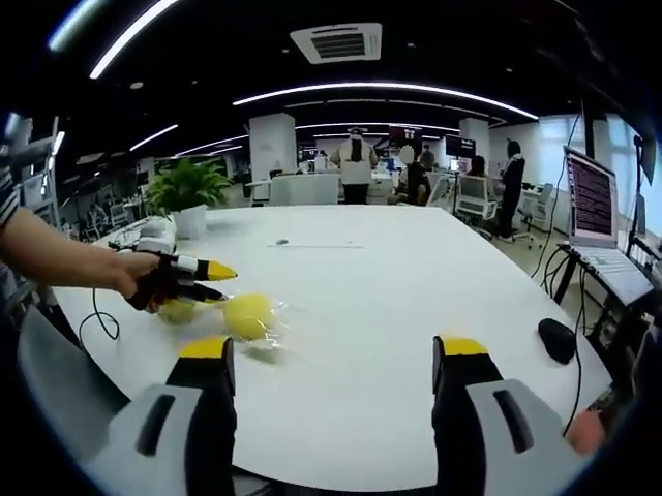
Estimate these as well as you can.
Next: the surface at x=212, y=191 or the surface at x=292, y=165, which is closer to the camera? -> the surface at x=212, y=191
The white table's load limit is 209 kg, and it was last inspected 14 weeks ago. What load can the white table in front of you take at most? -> The white table can take at most 209 kg.
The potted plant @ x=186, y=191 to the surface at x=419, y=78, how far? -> ~407.1 cm
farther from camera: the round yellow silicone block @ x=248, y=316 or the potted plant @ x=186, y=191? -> the potted plant
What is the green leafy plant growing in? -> The plant is in a white pot.
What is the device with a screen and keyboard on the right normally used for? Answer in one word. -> Computing
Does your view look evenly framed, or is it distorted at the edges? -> It is distorted, with a wide fisheye curve and dark corners.
